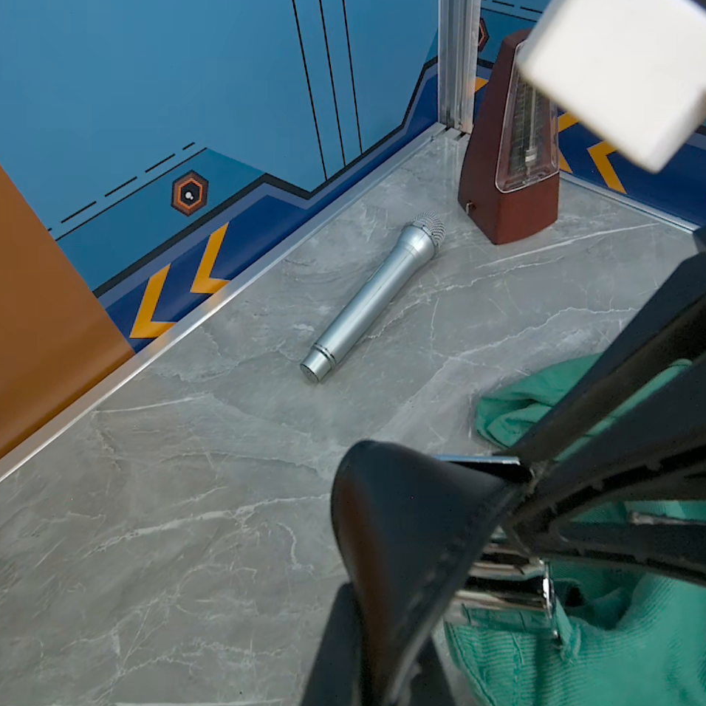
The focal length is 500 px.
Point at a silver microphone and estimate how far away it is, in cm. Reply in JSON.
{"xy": [421, 237], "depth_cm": 56.8}
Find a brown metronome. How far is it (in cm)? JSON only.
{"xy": [509, 179], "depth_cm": 56.7}
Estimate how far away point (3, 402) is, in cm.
48.7
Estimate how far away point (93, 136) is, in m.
0.441
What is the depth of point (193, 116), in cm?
50.4
